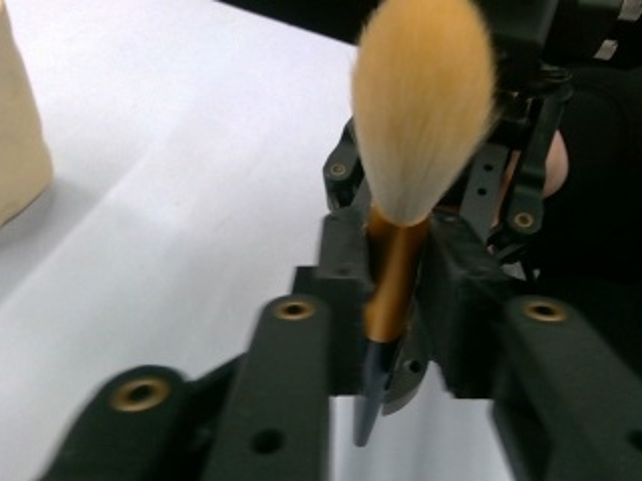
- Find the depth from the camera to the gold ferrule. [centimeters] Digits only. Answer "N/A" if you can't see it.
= 9.9
